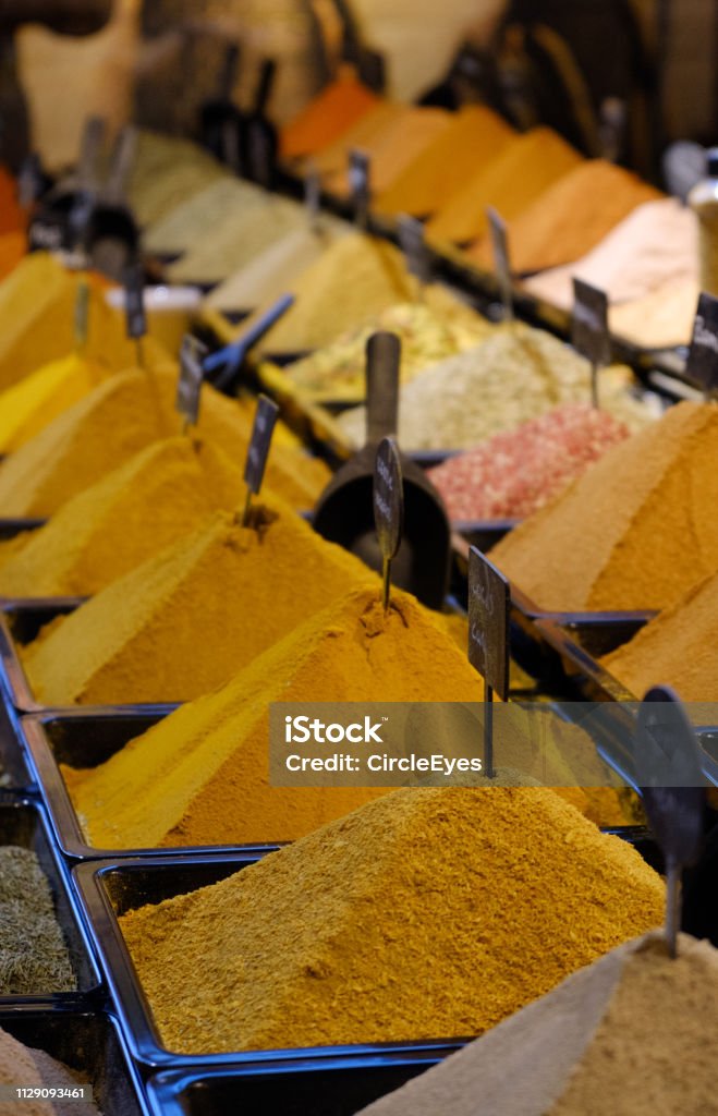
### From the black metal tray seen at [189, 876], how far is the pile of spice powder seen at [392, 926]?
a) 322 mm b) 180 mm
b

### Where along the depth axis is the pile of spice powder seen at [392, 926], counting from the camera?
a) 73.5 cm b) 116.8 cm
b

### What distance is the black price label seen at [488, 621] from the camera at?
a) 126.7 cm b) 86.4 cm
a

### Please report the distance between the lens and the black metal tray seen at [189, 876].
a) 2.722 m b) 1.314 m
b

